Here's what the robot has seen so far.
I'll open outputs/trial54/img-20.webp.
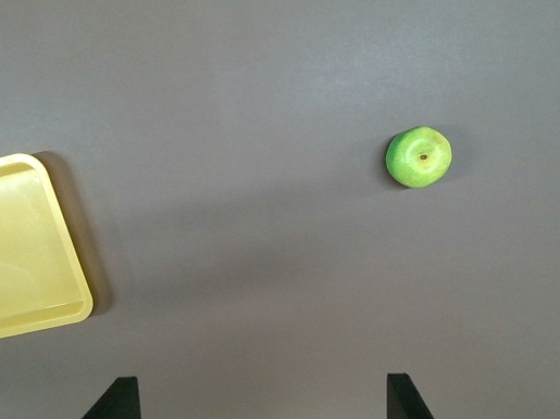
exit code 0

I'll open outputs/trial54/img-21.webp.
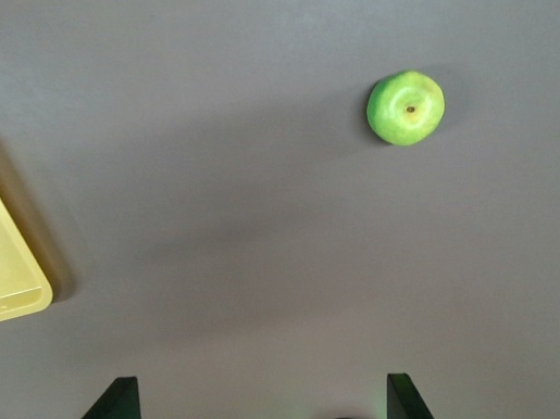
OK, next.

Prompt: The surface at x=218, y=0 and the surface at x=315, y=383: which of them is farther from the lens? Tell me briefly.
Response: It's the surface at x=315, y=383.

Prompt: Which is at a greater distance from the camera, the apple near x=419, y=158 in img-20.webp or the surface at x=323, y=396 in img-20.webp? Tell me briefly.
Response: That would be the surface at x=323, y=396 in img-20.webp.

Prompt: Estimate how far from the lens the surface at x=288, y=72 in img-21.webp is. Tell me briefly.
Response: 0.494 m from the camera.

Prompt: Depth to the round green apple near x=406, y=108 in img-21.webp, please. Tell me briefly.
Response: Depth: 0.442 m.

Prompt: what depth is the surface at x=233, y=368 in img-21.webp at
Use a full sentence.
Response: The camera is 0.651 m from the surface at x=233, y=368 in img-21.webp.

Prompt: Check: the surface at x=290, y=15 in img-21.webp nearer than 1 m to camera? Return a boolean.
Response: True

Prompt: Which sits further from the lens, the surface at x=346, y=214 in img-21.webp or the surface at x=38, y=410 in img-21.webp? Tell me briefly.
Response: The surface at x=38, y=410 in img-21.webp.

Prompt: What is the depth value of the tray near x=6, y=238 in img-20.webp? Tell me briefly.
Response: Depth: 0.656 m.

